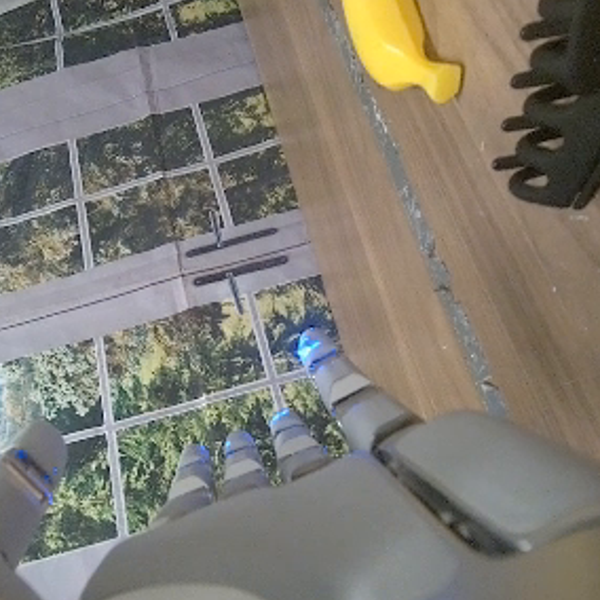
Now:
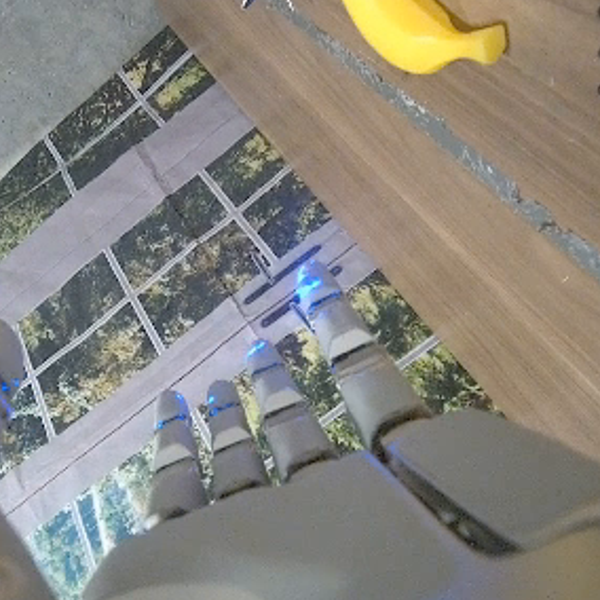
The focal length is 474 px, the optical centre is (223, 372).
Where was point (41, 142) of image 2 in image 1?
out of view
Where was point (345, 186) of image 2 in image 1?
[315, 183]
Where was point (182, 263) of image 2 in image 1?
[142, 188]
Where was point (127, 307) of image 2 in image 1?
[71, 209]
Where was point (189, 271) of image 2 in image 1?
[144, 199]
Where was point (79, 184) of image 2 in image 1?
[68, 61]
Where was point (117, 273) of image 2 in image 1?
[73, 170]
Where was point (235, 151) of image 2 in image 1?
[234, 99]
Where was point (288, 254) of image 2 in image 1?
[244, 225]
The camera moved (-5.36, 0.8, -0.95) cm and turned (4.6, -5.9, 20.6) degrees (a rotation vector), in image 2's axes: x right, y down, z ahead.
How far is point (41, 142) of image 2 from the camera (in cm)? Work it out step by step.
Same point in image 1: out of view, so can't triangulate
Depth ≈ 99.1 cm
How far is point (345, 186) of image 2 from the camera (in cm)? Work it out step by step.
Same point in image 1: (315, 183)
Lens distortion: small, but non-square pixels can throw off triangulation
Depth ≈ 54.4 cm
